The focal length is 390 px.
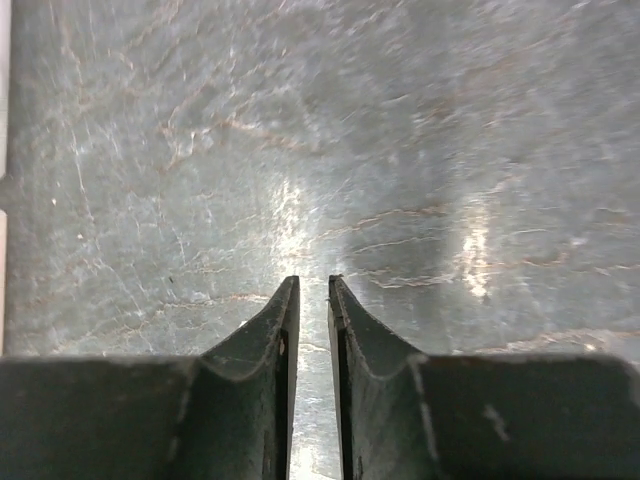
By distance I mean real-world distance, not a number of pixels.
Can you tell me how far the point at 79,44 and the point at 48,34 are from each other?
0.021 metres

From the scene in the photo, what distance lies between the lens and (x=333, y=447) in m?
0.200

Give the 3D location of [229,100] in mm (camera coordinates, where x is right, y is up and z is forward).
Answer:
(-43, 67, 187)

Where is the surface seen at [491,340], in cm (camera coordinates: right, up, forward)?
(7.7, -4.4, 17.2)

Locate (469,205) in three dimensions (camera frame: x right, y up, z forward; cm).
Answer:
(6.4, 1.5, 16.6)

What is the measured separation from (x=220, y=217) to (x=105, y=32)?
0.371 ft

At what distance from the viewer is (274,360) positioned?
0.257ft

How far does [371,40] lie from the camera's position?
166 mm

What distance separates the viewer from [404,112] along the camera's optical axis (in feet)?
0.548

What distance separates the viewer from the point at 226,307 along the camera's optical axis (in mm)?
205

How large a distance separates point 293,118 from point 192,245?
84 millimetres

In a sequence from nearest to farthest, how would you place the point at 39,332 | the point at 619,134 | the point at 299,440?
the point at 619,134 < the point at 299,440 < the point at 39,332

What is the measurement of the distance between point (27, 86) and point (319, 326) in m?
0.211

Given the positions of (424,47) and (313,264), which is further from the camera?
(313,264)

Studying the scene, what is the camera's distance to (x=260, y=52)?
18.0 cm

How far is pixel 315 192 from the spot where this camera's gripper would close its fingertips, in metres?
0.053

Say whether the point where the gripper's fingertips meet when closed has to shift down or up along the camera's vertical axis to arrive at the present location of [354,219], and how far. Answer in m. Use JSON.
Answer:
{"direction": "up", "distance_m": 0.028}

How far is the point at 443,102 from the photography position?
6.40 inches

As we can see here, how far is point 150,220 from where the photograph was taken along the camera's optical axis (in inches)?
8.26

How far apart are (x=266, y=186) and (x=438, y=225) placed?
0.082m

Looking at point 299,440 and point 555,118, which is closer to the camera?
point 555,118

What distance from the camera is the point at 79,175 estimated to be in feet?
0.714

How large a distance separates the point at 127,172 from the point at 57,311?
0.338ft

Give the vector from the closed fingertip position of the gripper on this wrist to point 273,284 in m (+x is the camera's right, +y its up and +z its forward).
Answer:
(-0.020, -0.004, 0.047)

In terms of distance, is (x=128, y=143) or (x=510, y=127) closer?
(x=510, y=127)

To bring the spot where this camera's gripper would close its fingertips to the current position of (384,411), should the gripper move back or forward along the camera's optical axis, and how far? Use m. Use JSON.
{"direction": "back", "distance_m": 0.101}

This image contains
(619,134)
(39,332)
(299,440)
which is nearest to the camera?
(619,134)
